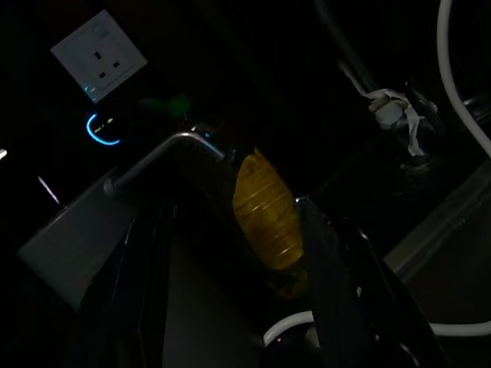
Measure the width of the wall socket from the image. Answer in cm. 8.1
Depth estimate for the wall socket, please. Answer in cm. 49.5
